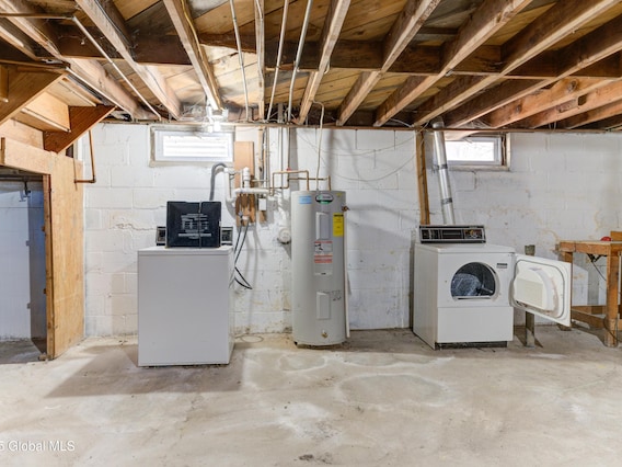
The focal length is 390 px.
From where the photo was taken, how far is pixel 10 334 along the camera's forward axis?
3510mm

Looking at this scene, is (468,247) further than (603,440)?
Yes

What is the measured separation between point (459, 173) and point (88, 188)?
11.9ft

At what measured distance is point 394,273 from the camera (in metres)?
3.88

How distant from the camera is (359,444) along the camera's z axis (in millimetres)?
1932

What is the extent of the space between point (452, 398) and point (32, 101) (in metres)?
3.20

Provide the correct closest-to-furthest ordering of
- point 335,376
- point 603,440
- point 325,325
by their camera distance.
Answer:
point 603,440 < point 335,376 < point 325,325

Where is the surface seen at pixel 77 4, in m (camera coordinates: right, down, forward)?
(-1.06, -1.03, 1.76)

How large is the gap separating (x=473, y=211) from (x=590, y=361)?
1.65 meters

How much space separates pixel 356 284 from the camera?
3.84 meters

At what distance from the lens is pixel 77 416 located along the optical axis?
2217mm

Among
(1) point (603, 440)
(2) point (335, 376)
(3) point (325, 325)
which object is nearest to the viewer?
(1) point (603, 440)

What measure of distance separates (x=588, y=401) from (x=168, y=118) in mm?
3877

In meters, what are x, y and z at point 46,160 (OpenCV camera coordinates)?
(-2.03, -0.56, 2.98)

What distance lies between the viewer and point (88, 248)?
11.8 ft

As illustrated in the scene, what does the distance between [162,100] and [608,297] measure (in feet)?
13.3

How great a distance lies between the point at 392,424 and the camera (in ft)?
6.91

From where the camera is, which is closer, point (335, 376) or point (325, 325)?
point (335, 376)

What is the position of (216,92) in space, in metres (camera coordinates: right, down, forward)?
(-0.71, -1.06, 2.91)

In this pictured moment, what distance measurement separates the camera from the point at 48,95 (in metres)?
2.88

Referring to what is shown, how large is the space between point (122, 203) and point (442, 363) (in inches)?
124

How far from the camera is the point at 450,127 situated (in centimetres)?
382

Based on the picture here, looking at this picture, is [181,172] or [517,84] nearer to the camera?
[517,84]
